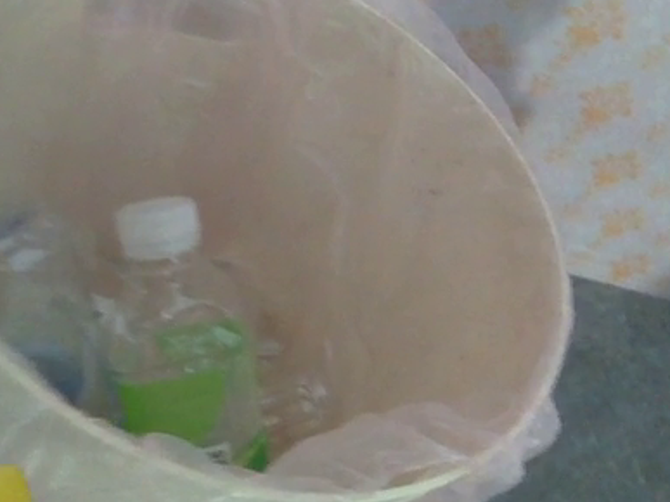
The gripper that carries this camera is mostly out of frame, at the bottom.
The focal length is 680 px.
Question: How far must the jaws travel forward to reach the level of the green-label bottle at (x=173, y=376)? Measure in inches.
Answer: 5.9 in.

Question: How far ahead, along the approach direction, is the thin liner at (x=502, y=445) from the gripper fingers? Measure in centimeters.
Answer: 10.1 cm.

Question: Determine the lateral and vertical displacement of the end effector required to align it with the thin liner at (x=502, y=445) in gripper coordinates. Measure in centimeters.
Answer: 4.5 cm to the right / 8.8 cm down.

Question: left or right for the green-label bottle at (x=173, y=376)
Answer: Left.

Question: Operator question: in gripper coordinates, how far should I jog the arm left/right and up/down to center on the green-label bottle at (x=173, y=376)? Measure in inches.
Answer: 3.0 in to the left / 4.0 in down.

